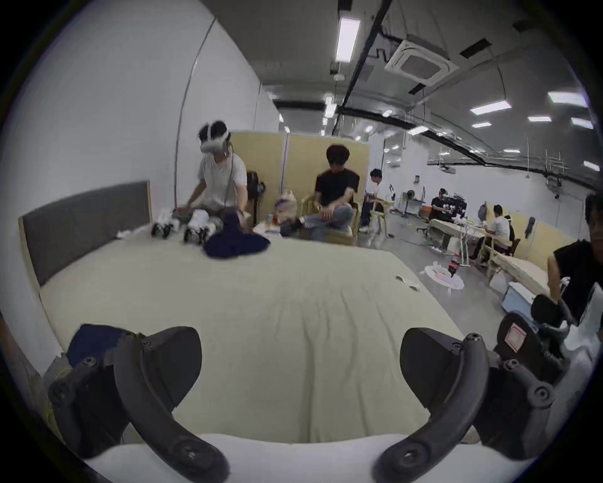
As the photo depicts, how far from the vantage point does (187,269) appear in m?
0.679

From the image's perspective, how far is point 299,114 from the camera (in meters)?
5.812

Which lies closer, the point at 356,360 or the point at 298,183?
the point at 356,360

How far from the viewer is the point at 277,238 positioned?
116.6 cm

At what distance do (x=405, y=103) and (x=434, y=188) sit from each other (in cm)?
401.2

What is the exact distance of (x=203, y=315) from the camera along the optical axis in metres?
0.464

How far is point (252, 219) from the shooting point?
2.051 meters

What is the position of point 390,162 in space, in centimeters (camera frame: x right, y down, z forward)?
(386.0, -343.3, 659.5)

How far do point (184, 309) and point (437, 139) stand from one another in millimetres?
9057

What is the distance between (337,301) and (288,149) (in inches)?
72.90

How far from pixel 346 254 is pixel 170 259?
0.980 m

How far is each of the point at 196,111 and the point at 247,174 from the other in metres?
1.049

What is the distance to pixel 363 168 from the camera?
72.29 inches

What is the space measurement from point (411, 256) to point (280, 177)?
2267 mm

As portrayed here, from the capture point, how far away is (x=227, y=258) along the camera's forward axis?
0.828 meters

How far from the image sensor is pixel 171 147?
129.6 centimetres

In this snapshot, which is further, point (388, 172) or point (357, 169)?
point (388, 172)

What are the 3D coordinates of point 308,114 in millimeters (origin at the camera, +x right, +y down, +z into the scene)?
(280, -4983, 5839)

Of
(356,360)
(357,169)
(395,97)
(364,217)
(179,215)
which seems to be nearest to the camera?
(356,360)

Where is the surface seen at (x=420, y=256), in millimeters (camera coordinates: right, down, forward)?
(1951, 233, 2514)

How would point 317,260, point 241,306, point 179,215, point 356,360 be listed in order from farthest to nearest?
point 179,215 > point 317,260 > point 241,306 > point 356,360

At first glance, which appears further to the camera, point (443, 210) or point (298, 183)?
point (443, 210)

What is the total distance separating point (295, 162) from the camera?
6.430 feet
